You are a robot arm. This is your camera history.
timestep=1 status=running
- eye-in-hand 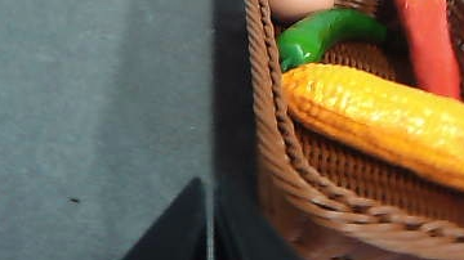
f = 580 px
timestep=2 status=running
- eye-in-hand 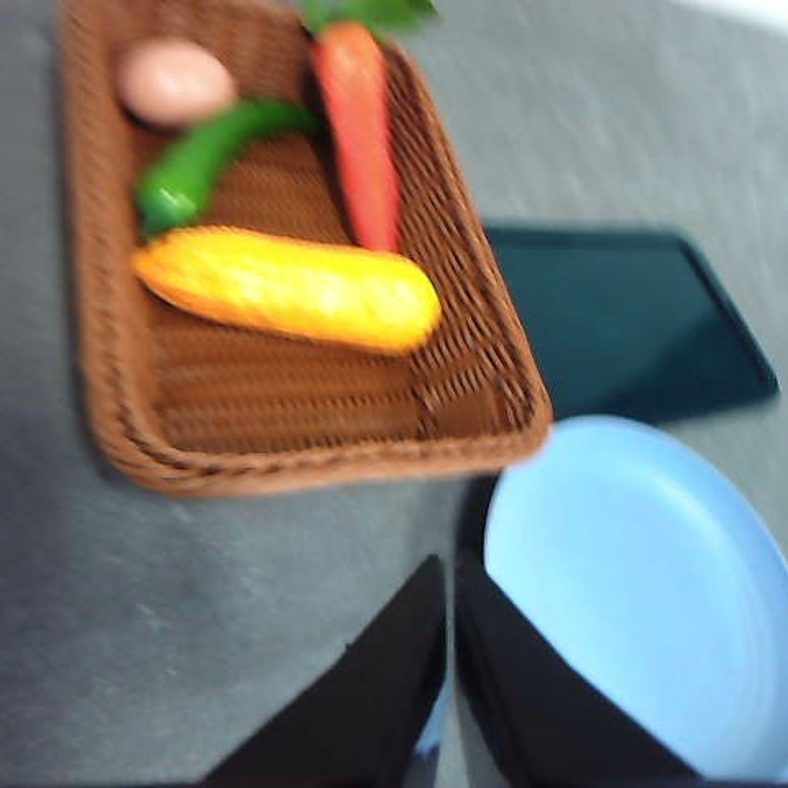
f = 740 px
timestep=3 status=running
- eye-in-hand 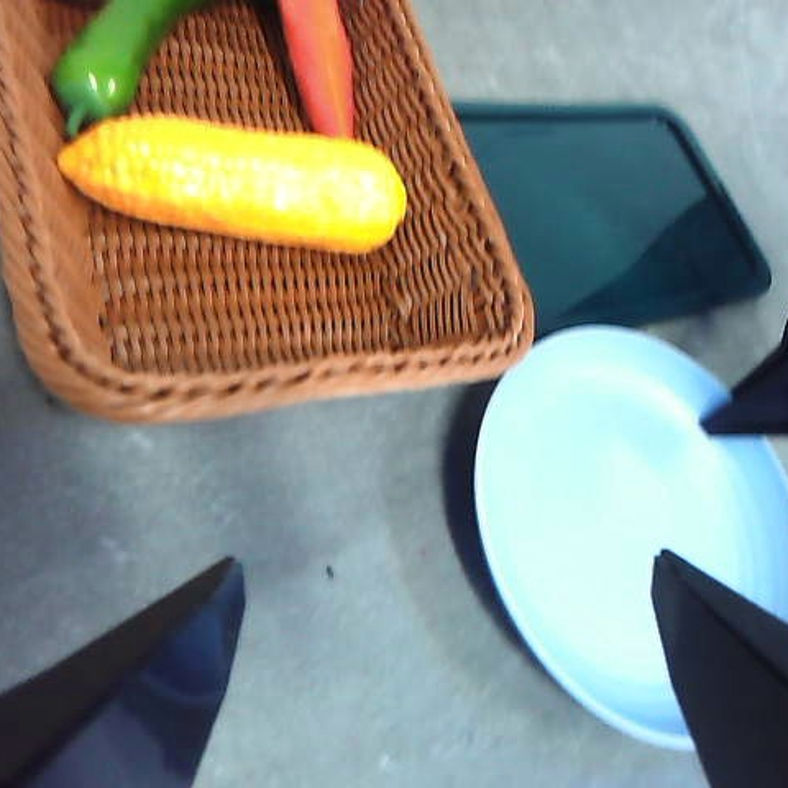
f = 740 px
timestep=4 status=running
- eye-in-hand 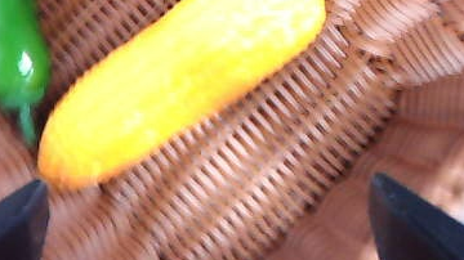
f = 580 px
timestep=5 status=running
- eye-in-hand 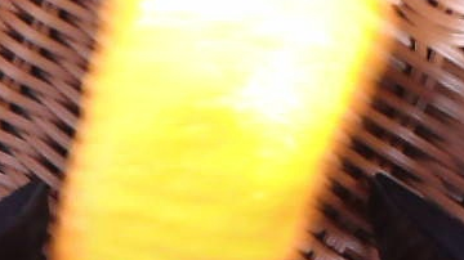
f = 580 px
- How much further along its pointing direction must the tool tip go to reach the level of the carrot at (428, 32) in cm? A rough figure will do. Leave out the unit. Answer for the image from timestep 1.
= 29
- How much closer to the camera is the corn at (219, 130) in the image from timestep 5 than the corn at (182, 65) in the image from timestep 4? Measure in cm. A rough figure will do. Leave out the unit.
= 14
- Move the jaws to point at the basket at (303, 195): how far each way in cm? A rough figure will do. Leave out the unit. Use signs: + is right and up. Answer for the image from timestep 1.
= (3, -6)
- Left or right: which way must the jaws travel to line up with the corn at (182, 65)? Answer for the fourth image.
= left
